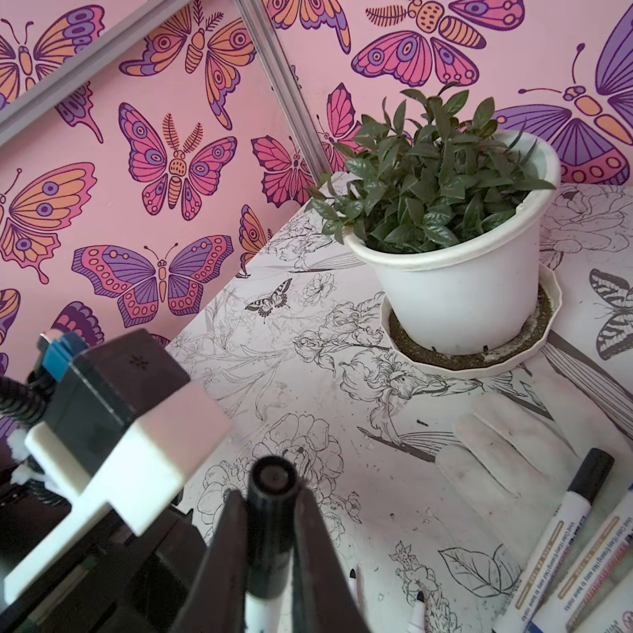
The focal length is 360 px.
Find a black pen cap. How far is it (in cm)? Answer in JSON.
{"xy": [274, 484], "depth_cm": 8.4}
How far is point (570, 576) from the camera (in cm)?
21.4
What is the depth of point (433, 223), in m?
0.268
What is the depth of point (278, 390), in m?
0.451
